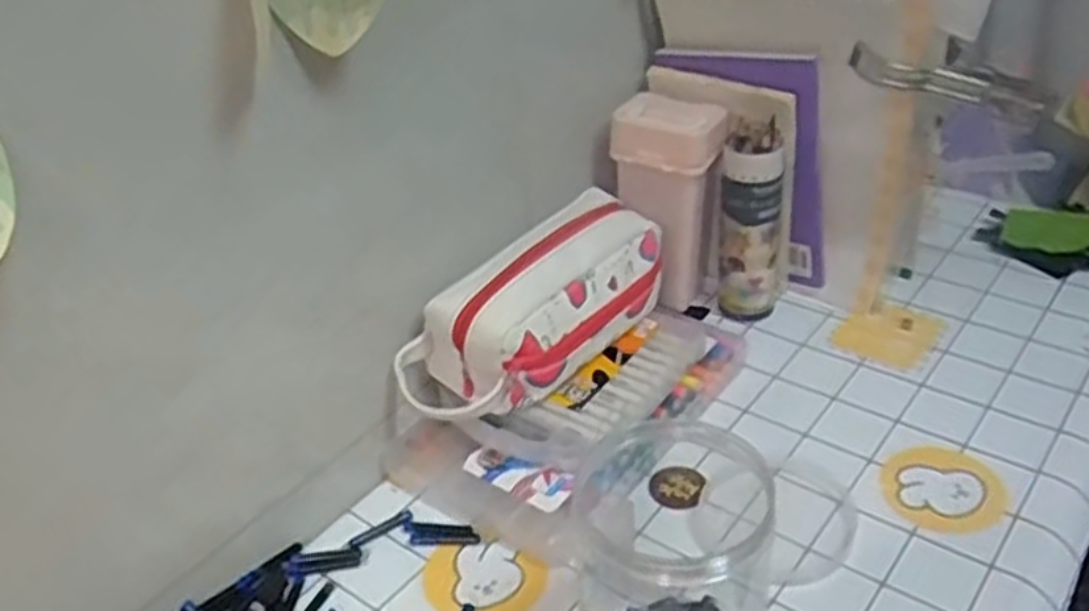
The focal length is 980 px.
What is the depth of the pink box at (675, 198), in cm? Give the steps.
Edge pixels: (698, 102), (661, 304)
Physical size ≈ 17.2 cm
Size in pixels = √((698 - 661)² + (304 - 102)²) = 205 px
Depth = focal length × physical size / size in pixels = 980 × 17.2 / 205 = 82.2 cm
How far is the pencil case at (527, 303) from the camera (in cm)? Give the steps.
Edge pixels: (409, 403), (659, 226)
Physical size ≈ 21.5 cm
Size in pixels = √((659 - 409)² + (403 - 226)²) = 306 px
Depth = focal length × physical size / size in pixels = 980 × 21.5 / 306 = 68.9 cm
